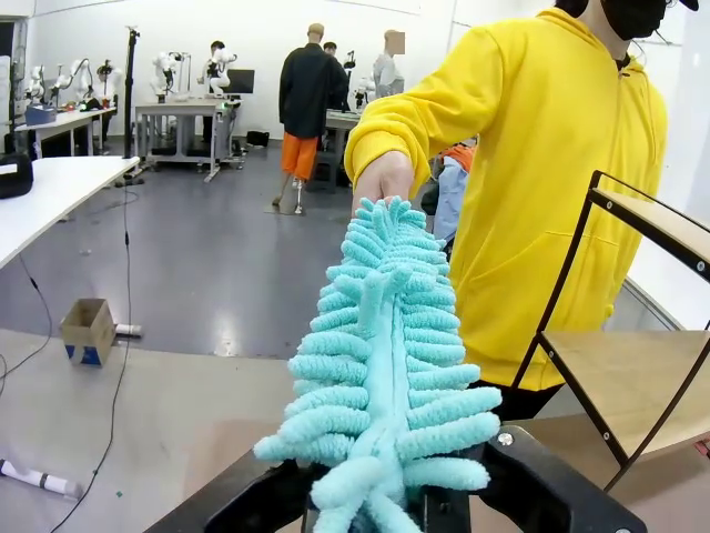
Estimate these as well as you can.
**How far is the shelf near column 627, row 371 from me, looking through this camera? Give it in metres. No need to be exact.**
0.39

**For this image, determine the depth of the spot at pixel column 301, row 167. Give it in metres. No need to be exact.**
3.25

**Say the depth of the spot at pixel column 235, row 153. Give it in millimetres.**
4757

